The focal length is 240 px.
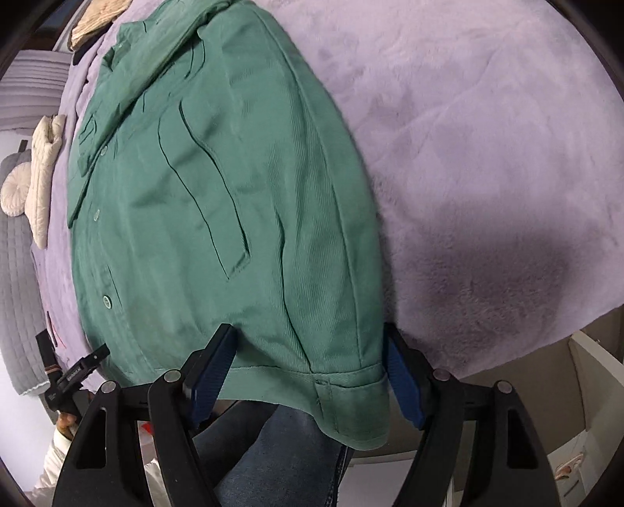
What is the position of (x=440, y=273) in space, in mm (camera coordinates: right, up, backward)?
(54, -3, -85)

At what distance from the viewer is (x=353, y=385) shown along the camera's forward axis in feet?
0.322

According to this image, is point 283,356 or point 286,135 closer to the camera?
point 286,135

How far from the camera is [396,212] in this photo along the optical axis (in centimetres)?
8.8

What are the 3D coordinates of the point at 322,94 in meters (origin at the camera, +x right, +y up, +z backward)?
(0.008, 0.075, -0.086)

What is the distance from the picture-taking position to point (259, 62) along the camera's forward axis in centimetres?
8.9

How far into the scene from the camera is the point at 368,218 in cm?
8.9

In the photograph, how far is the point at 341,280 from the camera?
9.3 cm

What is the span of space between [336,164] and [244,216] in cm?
5.0

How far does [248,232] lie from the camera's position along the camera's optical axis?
0.112 meters

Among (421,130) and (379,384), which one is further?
(379,384)

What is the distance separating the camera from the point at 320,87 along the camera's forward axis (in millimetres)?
86

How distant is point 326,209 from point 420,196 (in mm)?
37

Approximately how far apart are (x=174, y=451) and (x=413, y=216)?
0.357ft

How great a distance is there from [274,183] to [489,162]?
87 millimetres

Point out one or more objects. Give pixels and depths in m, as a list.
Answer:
- jacket (218, 195): 0.117 m
- blanket (488, 156): 0.061 m

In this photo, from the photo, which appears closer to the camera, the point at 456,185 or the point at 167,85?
the point at 456,185

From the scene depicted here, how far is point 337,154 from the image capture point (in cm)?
8.7
